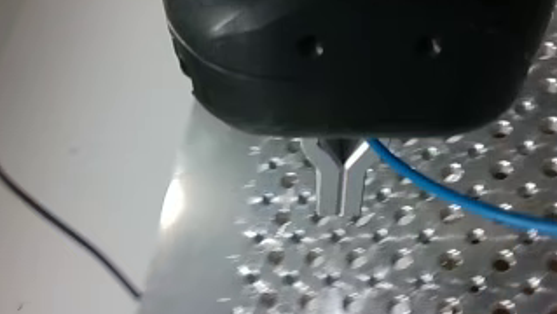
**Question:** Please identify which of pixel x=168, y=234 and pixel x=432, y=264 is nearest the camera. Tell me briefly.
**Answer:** Pixel x=432, y=264 is the nearer one.

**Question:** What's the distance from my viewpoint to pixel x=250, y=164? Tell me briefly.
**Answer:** Roughly 0.284 metres from the viewpoint.

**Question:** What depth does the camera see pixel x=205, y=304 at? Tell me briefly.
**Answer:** 0.256 metres, roughly.

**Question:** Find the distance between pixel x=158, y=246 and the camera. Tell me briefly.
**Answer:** 0.285 metres from the camera.

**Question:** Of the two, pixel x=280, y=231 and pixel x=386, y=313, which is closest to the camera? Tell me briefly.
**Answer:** Going with pixel x=386, y=313.

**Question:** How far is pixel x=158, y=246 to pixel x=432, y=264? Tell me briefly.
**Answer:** 0.145 metres or so.

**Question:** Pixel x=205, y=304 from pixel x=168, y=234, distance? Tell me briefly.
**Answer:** About 0.048 metres apart.

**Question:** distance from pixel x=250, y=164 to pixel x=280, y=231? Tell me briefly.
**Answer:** That's roughly 0.044 metres.

